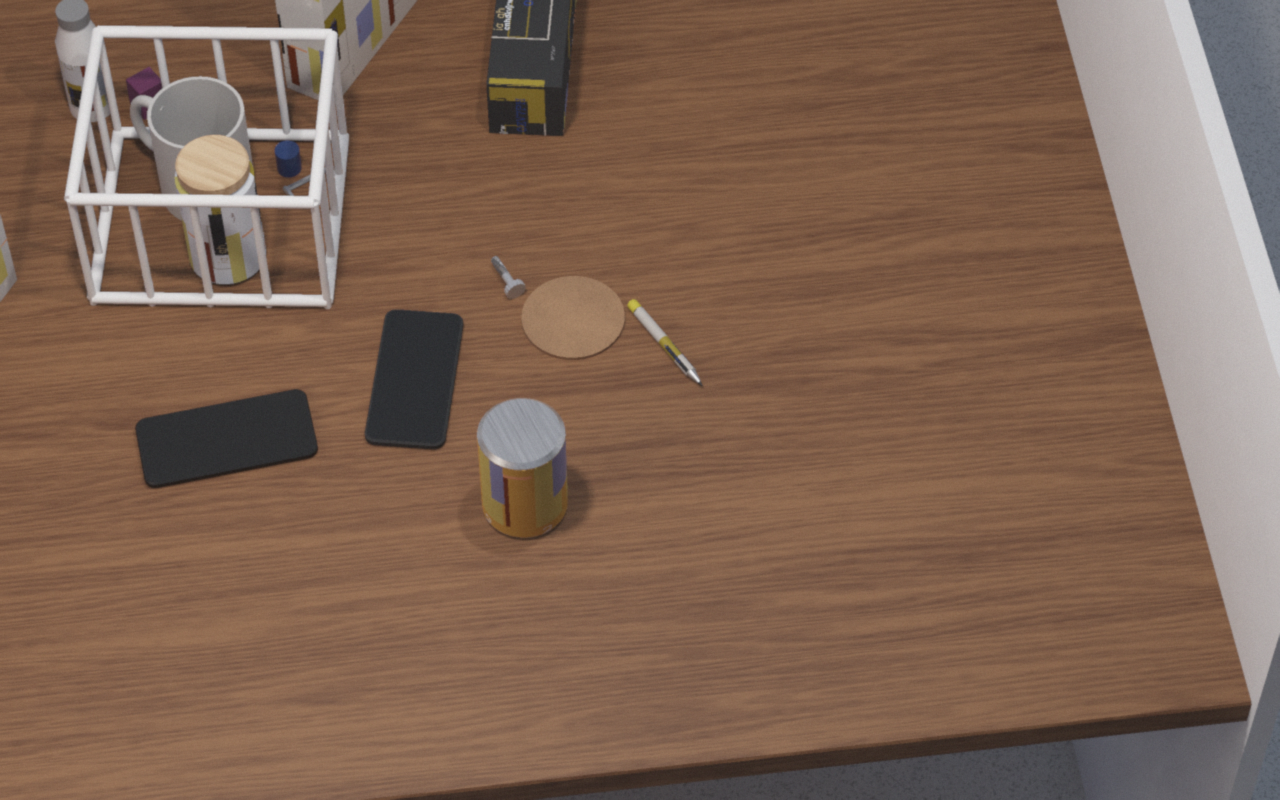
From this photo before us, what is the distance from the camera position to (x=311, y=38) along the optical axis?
285.2 centimetres

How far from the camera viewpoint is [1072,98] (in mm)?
3003

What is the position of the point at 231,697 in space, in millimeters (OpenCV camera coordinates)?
(-339, 247, 2613)

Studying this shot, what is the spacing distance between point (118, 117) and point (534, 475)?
608 mm

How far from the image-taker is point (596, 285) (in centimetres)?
286.4

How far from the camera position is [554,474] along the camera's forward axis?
2646mm

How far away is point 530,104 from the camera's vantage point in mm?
2941

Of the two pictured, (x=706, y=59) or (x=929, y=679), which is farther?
(x=706, y=59)

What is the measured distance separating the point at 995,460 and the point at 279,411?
63.0cm

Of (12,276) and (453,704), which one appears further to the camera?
(12,276)

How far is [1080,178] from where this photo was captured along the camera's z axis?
2.944 m

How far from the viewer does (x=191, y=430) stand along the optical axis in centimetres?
276.4

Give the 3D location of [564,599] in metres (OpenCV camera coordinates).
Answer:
(-0.064, 0.169, 2.669)

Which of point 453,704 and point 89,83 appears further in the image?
point 89,83

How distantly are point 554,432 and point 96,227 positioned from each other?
1.653ft

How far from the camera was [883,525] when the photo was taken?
2713mm

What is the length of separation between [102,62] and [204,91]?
0.318 feet
